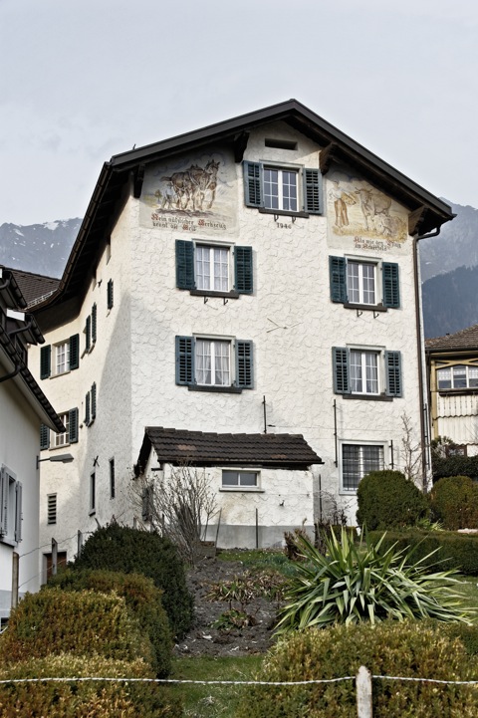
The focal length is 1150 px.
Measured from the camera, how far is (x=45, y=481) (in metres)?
42.3

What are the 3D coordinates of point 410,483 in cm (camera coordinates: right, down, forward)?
(421, 305, 2827)

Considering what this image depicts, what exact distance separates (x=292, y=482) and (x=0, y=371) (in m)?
13.3

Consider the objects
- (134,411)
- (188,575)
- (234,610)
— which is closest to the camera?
(234,610)

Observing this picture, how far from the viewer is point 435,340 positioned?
50.4m

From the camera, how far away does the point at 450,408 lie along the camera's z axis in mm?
47344

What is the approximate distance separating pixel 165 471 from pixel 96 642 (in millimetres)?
18002

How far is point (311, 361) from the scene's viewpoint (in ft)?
108

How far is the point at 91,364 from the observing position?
38.0 m

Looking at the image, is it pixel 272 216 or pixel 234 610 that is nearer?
pixel 234 610

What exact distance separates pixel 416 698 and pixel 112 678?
2193 mm

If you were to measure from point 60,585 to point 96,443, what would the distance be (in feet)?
80.8

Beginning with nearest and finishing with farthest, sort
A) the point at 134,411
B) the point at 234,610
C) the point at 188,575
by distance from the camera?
1. the point at 234,610
2. the point at 188,575
3. the point at 134,411

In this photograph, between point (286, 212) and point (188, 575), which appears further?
point (286, 212)

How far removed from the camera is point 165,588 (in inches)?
600

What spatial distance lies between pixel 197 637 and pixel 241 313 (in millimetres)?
17660

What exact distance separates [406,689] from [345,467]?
24600 mm

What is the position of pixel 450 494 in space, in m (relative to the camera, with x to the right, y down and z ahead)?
(5.27, 3.37, 28.72)

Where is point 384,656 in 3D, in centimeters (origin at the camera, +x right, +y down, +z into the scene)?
(109, 223, 865)

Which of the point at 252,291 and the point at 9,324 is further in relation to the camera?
the point at 252,291

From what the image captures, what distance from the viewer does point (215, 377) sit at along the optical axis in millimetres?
31875

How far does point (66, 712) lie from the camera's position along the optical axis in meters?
7.80

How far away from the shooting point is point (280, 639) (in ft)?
42.8
